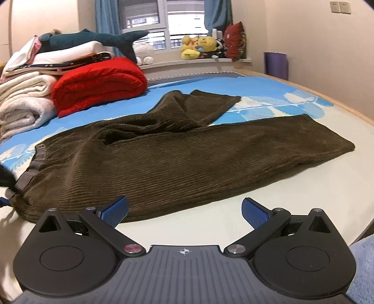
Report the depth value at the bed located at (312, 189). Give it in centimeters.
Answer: Roughly 24.3 centimeters from the viewpoint.
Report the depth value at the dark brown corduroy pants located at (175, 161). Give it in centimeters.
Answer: Roughly 34.4 centimeters from the viewpoint.
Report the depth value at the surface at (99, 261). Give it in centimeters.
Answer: Roughly 4.7 centimeters from the viewpoint.
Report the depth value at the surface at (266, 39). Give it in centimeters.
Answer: Roughly 122.0 centimeters from the viewpoint.
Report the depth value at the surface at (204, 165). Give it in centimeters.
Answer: Roughly 32.4 centimeters from the viewpoint.
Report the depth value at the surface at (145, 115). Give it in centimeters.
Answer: Roughly 45.6 centimeters from the viewpoint.
